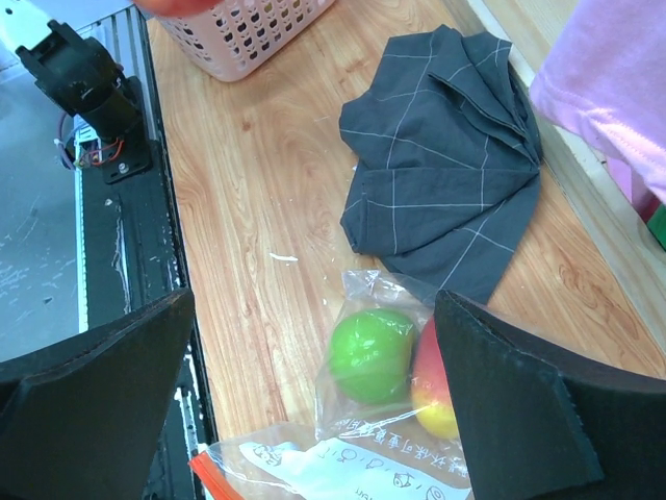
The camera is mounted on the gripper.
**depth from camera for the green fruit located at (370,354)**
about 0.304 m

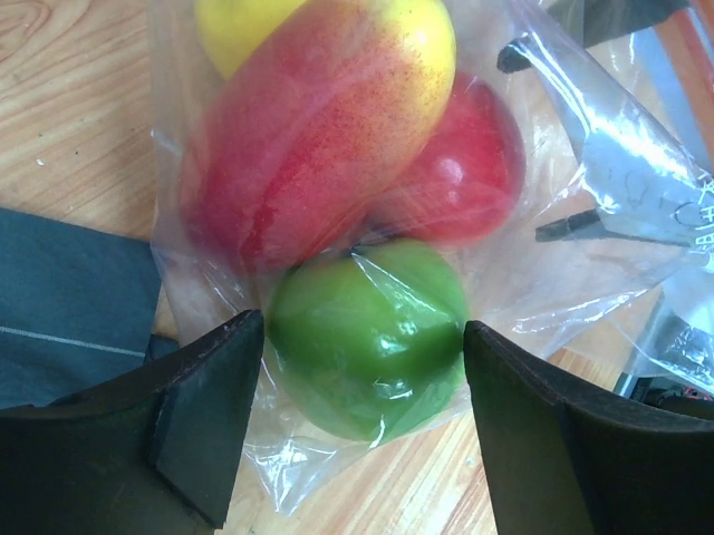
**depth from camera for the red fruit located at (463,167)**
about 0.138 m

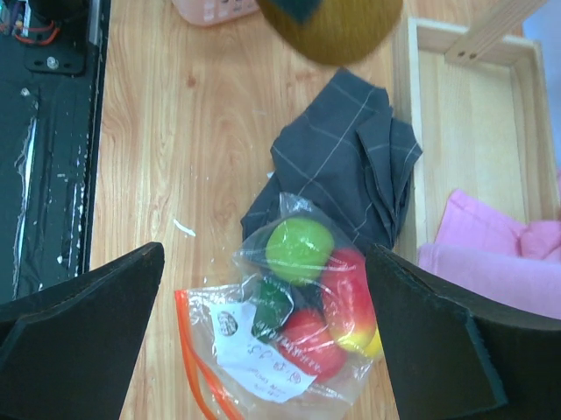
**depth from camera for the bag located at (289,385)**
about 0.328 m

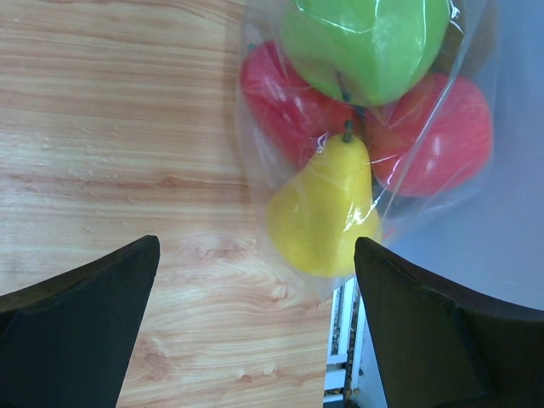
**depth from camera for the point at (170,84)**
about 0.236 m

